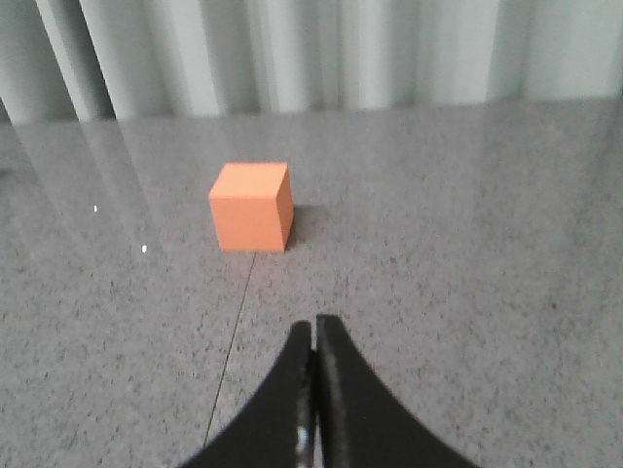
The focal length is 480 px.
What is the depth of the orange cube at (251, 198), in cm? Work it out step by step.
True size: about 8.2 cm
Edges: (251, 163), (251, 250)
Size in pixels = 250 - 163 = 87 px
Distance = focal length * true size / size in pixels = 480 * 8.2 / 87 = 45.2 cm
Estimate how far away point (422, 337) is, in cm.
34.5
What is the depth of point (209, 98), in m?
0.718
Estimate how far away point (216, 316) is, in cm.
37.9
